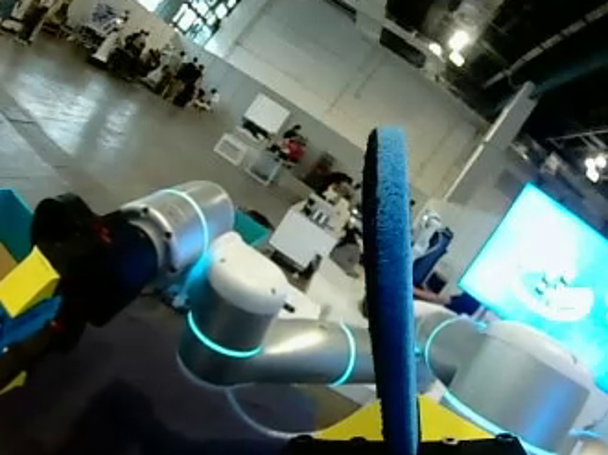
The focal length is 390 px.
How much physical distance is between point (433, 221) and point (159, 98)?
662.6 centimetres

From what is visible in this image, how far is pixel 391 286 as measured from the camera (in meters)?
0.071

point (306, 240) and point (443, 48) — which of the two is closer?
point (306, 240)

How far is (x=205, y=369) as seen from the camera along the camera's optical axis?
1.404ft

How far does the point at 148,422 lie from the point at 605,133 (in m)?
8.130

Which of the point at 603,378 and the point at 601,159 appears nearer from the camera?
the point at 603,378

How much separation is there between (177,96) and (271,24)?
10.186 feet

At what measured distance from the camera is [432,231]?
380.5cm

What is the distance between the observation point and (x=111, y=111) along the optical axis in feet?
17.960

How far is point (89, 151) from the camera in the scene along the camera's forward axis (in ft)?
12.436

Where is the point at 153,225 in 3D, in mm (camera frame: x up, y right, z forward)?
(3, -149, 363)

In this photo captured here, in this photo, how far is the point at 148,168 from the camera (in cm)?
452.9

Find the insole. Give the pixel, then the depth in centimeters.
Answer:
(391, 277), 7.0 centimeters

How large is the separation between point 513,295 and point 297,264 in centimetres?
263.9

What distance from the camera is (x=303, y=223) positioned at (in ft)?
13.419

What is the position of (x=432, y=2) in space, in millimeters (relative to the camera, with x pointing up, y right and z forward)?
(4699, 2320, 6778)

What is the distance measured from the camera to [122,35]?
6.958m
